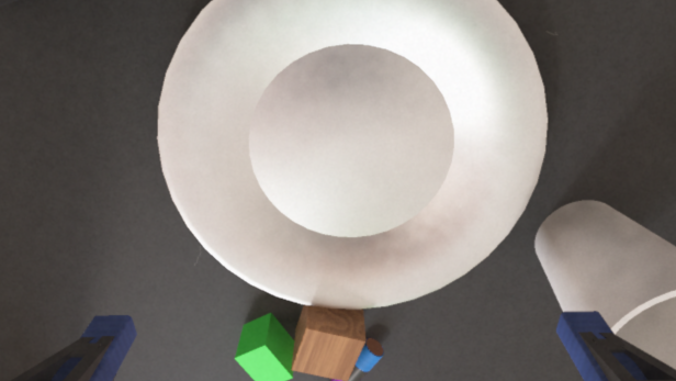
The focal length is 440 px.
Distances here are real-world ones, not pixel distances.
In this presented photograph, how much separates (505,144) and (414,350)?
15.2 cm

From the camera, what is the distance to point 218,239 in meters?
0.23

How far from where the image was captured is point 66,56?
20.5cm

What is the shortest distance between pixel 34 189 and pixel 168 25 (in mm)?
117

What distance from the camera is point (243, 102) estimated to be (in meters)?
0.21

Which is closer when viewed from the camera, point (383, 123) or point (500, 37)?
point (500, 37)

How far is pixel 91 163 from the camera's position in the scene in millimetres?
229

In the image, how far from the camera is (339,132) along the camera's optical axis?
0.714ft

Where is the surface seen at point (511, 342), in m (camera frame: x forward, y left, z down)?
(0.286, -0.112, 0.098)

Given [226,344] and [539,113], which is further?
[226,344]

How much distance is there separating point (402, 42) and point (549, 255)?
0.13 meters

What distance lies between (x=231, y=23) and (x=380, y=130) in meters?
0.08

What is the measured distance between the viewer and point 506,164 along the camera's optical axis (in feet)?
0.71

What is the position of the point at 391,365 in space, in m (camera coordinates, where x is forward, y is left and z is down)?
(0.295, -0.035, 0.116)

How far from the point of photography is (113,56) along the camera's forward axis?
0.20 m

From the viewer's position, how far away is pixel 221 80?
0.20 meters

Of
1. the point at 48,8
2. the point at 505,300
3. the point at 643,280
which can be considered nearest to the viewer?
the point at 643,280
